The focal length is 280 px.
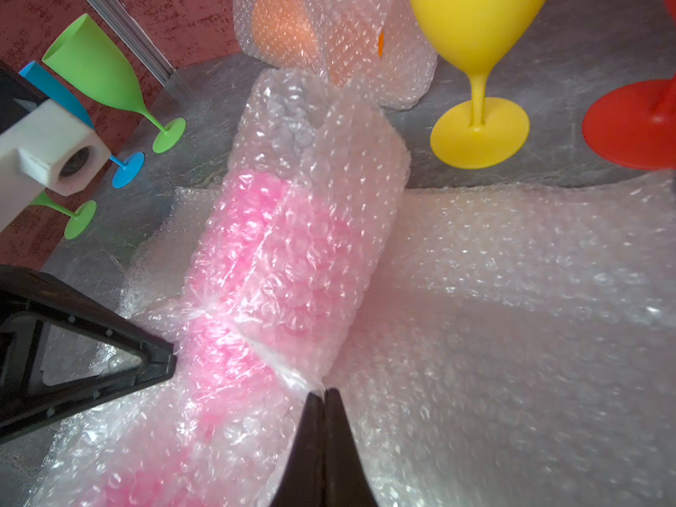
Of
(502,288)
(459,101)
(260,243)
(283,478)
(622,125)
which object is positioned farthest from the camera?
(459,101)

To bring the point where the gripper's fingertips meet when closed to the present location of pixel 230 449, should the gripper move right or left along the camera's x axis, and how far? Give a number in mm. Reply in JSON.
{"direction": "left", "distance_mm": 42}

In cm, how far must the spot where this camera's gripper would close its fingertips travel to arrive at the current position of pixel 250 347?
4.3

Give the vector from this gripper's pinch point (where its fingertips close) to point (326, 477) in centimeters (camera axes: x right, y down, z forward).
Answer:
(0.4, -0.2, -3.2)

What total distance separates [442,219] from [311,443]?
16.7 centimetres

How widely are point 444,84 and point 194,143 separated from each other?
0.364 meters

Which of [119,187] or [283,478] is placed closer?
[283,478]

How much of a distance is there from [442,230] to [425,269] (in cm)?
2.9

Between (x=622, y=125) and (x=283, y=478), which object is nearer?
(x=283, y=478)

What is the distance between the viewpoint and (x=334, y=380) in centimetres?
18.2

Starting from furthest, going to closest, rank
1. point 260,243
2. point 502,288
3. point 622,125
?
1. point 622,125
2. point 502,288
3. point 260,243

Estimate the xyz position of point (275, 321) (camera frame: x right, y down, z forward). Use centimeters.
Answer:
(-2.6, 2.6, 11.6)

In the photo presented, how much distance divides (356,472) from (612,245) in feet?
0.575

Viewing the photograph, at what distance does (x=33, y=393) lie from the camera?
12.2cm

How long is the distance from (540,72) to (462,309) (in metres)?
0.224

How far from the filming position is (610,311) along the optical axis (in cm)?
14.8

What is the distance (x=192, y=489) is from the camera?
126mm

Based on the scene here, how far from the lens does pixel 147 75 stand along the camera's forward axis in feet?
2.068

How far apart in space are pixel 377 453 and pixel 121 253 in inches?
16.04

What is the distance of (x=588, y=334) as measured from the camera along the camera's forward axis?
147 mm

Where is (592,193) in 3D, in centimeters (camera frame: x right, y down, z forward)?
(14.6, -3.2, 17.4)

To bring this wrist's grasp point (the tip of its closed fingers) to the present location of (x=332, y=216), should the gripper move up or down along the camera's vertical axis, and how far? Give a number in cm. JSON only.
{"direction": "up", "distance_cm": 6.4}

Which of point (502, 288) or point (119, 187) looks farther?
point (119, 187)

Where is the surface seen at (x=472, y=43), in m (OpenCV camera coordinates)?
(0.077, -0.114, 0.169)

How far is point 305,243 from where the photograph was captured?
0.118 metres

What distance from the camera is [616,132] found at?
21.4cm

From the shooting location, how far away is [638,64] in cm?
23.1
